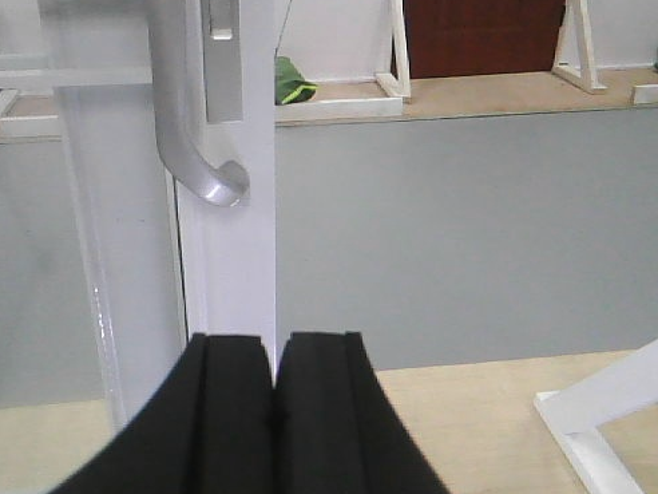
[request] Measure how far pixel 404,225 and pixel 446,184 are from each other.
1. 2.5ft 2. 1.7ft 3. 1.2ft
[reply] 3. 1.2ft
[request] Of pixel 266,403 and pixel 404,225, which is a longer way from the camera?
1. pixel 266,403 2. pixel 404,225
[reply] 2. pixel 404,225
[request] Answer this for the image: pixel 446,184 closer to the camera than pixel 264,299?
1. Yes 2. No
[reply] 2. No
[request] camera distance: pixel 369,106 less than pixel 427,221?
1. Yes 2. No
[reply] 2. No
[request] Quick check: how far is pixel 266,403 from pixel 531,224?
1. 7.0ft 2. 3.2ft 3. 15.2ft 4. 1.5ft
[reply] 1. 7.0ft
